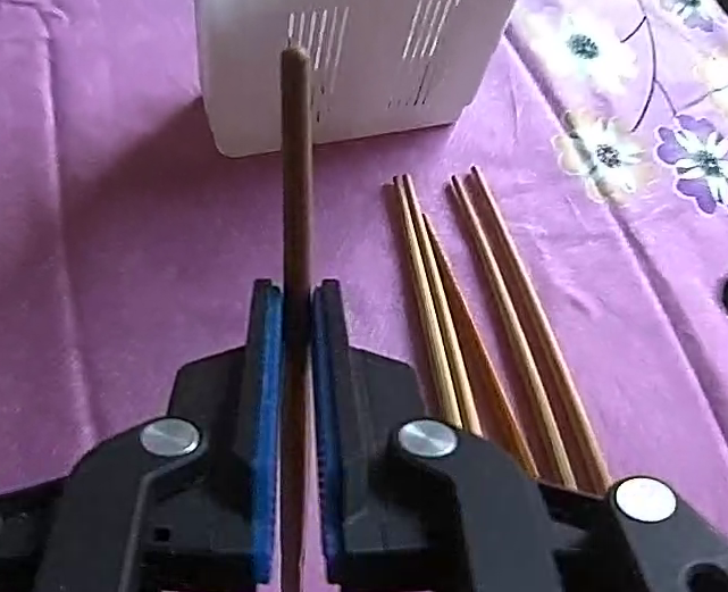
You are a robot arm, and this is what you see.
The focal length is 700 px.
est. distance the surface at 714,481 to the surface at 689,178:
17.3 centimeters
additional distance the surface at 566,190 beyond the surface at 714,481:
5.7 centimeters
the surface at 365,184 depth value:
33.5 centimeters
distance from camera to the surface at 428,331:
30.5 centimeters
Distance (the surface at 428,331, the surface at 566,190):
11.4 centimeters
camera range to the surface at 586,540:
7.7 centimeters
